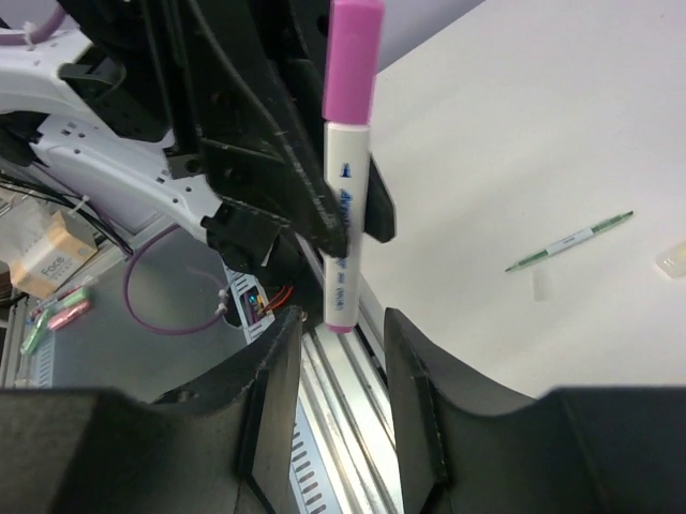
**Question:** how far away is pixel [453, 324] from pixel [435, 492]
In cm, please. Round it. Leave out the unit.
**Answer:** 39

**Question:** How far is pixel [102, 200] away from pixel [258, 203], in cm? Round it. Leave out the unit.
**Answer:** 67

**Question:** Please tell me the depth of pixel [102, 200] as seen from the camera. In cm, please. Round it. Leave out the unit.
**Answer:** 71

**Question:** Can you tell how far pixel [258, 203] is from the camera, in cm? Round it. Leave out the unit.
**Answer:** 17

**Question:** Which one is more distant from the lens: pixel [602, 382] or pixel [435, 492]?
**Answer:** pixel [602, 382]

**Question:** Say which is more distant from the camera: pixel [70, 93] or pixel [453, 324].
**Answer:** pixel [453, 324]

**Question:** Can you tell how far pixel [310, 149] is from the camera, in cm? Round it. Leave out the unit.
**Answer:** 13

